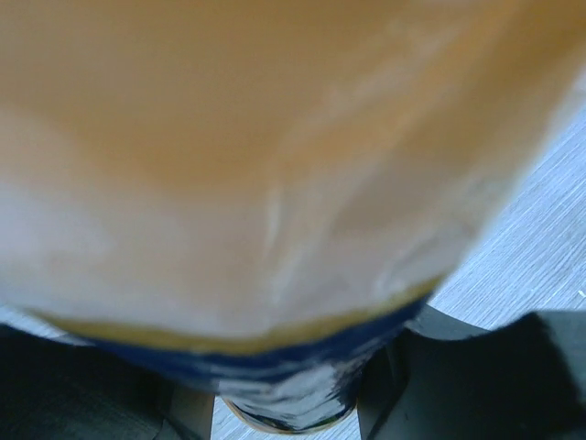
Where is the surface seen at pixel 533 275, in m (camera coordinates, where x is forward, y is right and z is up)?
(0.428, 0.288, -0.064)

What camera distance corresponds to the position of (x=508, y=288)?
0.422 meters

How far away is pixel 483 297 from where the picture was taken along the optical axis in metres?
0.418

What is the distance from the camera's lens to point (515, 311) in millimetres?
407

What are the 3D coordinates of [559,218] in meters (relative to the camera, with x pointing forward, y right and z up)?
(0.465, 0.348, 0.004)

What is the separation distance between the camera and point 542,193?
48.7cm

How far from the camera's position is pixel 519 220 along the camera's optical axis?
0.468 m

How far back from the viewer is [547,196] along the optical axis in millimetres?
485

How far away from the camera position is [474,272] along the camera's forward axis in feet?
1.427

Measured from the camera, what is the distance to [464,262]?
1.454 ft

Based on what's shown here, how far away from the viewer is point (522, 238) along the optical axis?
1.491 feet
